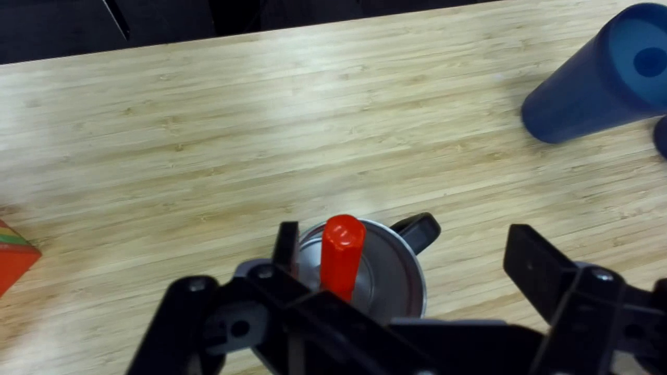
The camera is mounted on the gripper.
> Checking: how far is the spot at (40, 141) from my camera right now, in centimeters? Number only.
30.8
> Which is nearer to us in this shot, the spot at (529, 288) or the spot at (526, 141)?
spot at (529, 288)
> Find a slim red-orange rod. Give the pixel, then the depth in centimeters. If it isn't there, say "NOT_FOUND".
(342, 255), 20.7 centimeters
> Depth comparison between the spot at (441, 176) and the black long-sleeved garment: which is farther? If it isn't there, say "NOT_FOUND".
NOT_FOUND
